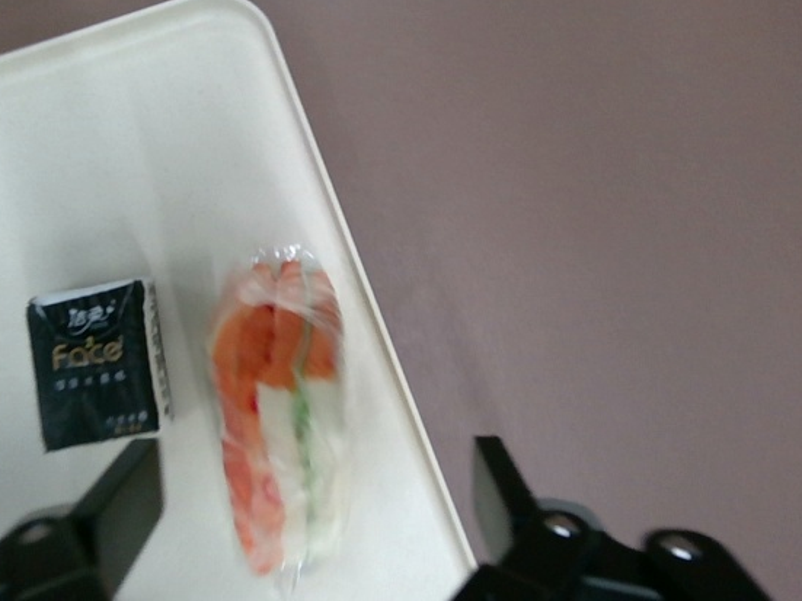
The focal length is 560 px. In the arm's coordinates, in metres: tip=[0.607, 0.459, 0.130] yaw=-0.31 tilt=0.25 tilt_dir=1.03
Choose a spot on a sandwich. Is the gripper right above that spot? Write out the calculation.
Sandwich: at (277, 411)
Spot straight below the gripper: (324, 412)
Offset right in the image ~ -0.016 m
Offset up in the image ~ 0.002 m
Image right, in the arm's axes = (cos(yaw), sin(yaw)) = (cos(-0.31), sin(-0.31)) = (0.952, -0.305)
Image up, in the arm's axes = (-sin(yaw), cos(yaw)) = (0.305, 0.952)
Move = offset right * image right + offset up * image up = -0.016 * (0.952, -0.305) + 0.002 * (0.305, 0.952) = (-0.015, 0.007) m
Target = tip + move = (0.607, 0.459) + (-0.015, 0.007) = (0.592, 0.466) m
Length of the move = sqrt((-0.015)**2 + 0.007**2) = 0.017 m
Lined up (within 0.02 m)? 0.017 < 0.02, so yes
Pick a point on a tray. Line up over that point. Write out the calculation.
Tray: at (29, 163)
Spot straight below the gripper: (324, 412)
Offset right in the image ~ -0.157 m
Offset up in the image ~ 0.121 m
Image right, in the arm's axes = (cos(yaw), sin(yaw)) = (cos(-0.31), sin(-0.31)) = (0.952, -0.305)
Image up, in the arm's axes = (-sin(yaw), cos(yaw)) = (0.305, 0.952)
Move = offset right * image right + offset up * image up = -0.157 * (0.952, -0.305) + 0.121 * (0.305, 0.952) = (-0.113, 0.163) m
Target = tip + move = (0.607, 0.459) + (-0.113, 0.163) = (0.494, 0.622) m
Length of the move = sqrt((-0.113)**2 + 0.163**2) = 0.198 m
Lined up before the move (within 0.02 m)? 0.198 >= 0.02, so no
